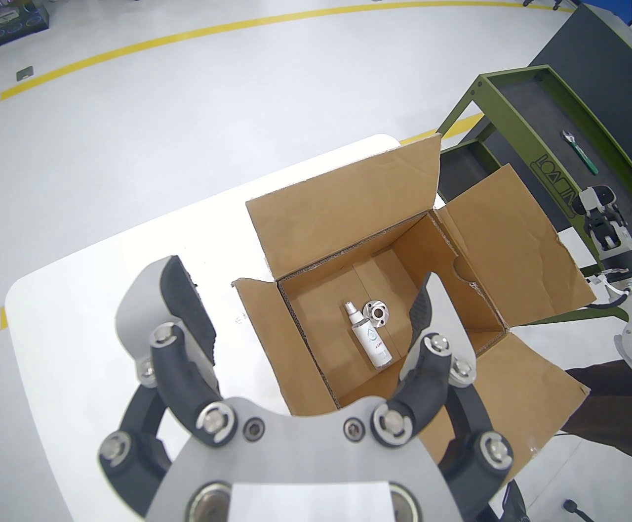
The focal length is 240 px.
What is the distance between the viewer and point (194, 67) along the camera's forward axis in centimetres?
135.4

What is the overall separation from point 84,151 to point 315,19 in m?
1.87

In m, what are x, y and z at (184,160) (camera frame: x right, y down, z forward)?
(-0.620, -0.518, 1.170)

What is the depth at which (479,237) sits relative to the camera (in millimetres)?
365

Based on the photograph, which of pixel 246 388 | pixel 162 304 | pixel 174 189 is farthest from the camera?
pixel 174 189

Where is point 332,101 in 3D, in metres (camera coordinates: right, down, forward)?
(0.157, -1.030, 1.473)

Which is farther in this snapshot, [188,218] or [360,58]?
[360,58]

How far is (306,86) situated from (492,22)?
2714 mm

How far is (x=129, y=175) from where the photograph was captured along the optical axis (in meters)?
1.10

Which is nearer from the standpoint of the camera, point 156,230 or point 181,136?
point 156,230

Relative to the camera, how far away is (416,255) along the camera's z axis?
48.3cm

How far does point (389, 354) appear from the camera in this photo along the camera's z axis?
1.470 feet

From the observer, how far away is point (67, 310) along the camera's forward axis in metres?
0.39

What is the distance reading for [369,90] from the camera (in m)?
1.57

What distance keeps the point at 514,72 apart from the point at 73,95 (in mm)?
1976

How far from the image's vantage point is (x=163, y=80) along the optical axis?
1.29 m

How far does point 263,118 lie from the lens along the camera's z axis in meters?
1.33

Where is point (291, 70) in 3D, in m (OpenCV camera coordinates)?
(-0.104, -1.257, 1.490)

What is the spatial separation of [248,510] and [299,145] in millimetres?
1473

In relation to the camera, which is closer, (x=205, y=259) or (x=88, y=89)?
(x=205, y=259)

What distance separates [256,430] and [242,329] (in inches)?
15.55

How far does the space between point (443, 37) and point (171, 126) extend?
8.118ft

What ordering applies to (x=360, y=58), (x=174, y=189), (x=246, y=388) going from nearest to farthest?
(x=246, y=388)
(x=174, y=189)
(x=360, y=58)
